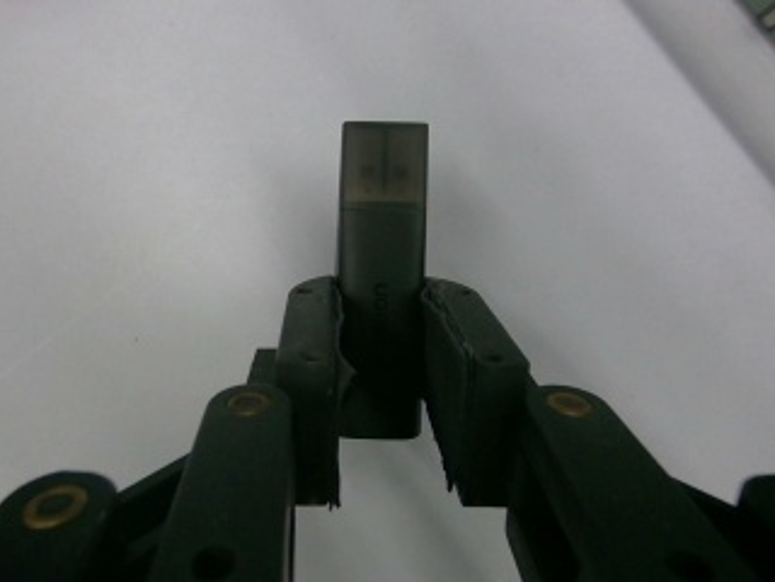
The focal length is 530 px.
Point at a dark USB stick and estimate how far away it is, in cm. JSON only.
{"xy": [381, 246], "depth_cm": 8.6}
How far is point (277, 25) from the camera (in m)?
0.134
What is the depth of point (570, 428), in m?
0.062
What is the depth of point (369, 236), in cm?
8.6
